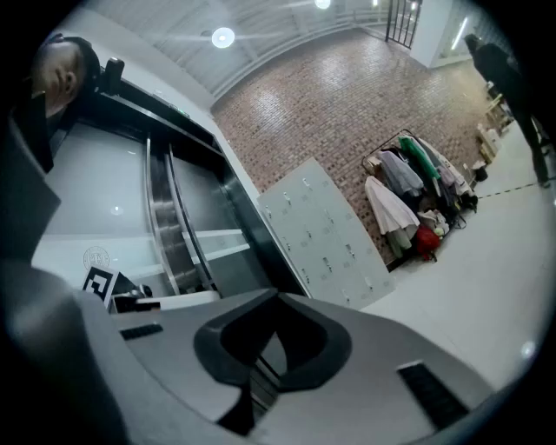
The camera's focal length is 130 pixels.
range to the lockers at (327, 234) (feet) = 4.6
